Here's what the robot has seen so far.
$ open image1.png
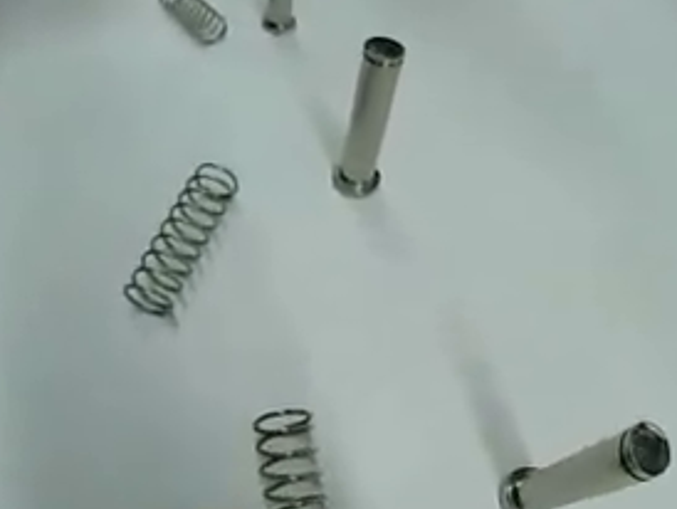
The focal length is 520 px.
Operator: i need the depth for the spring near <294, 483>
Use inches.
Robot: 4.8
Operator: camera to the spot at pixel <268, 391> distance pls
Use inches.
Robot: 5.4
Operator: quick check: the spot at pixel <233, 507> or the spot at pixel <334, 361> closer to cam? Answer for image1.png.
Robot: spot at pixel <233, 507>
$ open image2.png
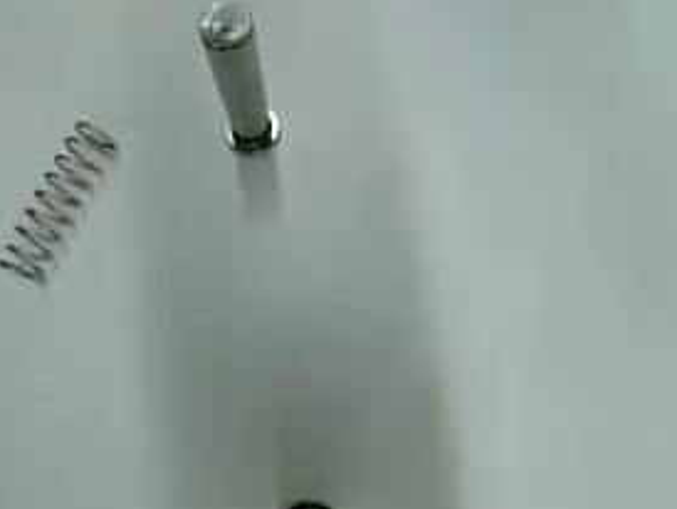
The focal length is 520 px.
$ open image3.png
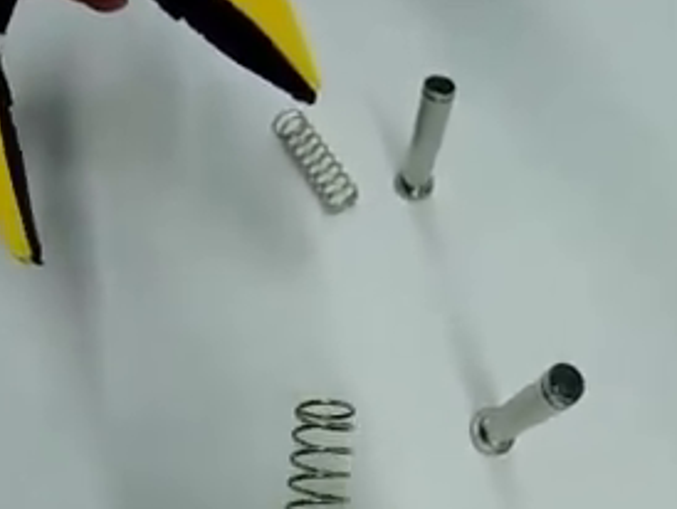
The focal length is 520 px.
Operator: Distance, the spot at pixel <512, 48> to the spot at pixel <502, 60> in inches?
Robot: 0.7
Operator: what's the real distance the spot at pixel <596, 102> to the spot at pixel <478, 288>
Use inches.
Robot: 6.2
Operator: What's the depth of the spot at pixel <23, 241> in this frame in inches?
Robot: 4.6
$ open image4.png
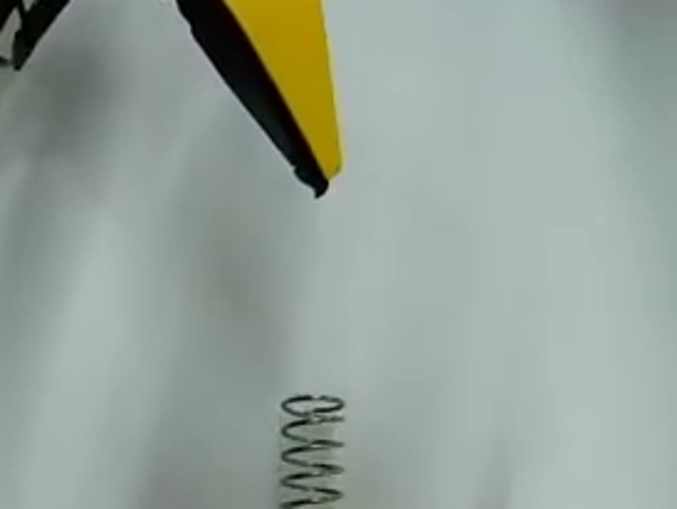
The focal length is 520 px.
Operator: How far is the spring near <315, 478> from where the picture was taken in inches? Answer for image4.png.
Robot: 5.3
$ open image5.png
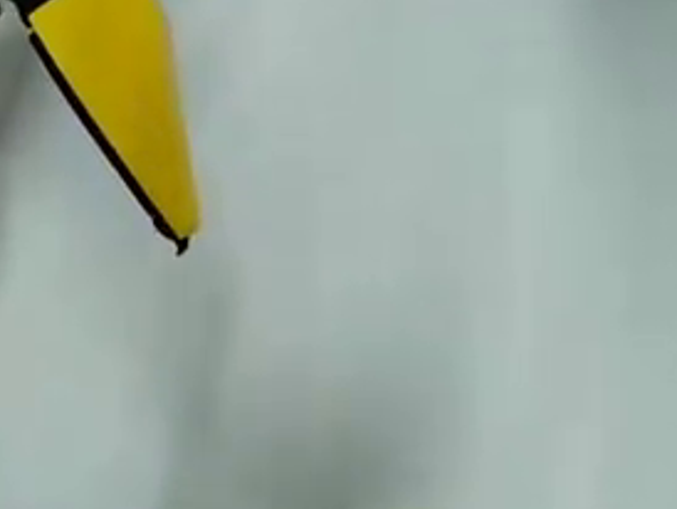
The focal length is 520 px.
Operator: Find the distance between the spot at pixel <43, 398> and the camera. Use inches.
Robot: 5.4
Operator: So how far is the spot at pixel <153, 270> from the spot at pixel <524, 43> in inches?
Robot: 6.6
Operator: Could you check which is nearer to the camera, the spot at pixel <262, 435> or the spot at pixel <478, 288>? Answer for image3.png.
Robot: spot at pixel <262, 435>
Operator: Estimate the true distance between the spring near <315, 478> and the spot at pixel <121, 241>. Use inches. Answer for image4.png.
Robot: 3.8
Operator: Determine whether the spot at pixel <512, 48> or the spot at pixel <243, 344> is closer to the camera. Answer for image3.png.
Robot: spot at pixel <243, 344>
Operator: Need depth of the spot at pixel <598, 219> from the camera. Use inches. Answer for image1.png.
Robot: 7.5
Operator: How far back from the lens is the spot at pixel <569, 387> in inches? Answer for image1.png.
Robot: 5.8
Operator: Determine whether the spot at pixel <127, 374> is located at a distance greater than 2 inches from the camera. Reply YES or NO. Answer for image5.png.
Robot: YES
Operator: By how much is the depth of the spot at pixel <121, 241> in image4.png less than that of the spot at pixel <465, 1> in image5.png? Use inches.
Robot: 1.7
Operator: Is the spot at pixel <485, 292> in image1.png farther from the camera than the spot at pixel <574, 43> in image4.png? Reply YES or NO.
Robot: NO
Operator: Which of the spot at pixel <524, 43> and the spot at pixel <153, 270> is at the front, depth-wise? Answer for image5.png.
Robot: spot at pixel <153, 270>
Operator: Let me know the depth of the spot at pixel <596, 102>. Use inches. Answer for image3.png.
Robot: 10.7
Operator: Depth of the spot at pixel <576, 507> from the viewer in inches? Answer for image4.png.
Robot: 5.3
